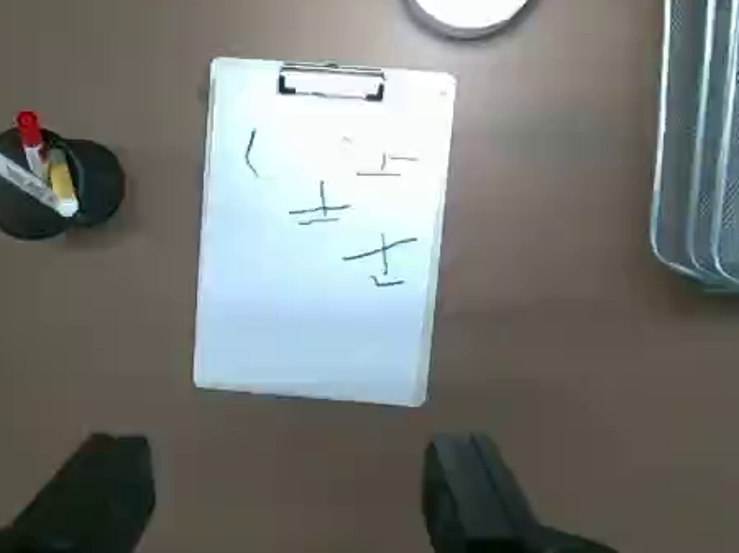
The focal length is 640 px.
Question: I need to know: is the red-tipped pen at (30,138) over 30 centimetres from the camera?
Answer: Yes

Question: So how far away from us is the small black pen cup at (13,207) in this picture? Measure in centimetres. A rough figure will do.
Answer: Approx. 50 centimetres

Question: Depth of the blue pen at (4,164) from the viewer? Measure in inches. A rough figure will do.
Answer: Approx. 19 inches

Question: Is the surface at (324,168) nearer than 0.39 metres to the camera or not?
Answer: No

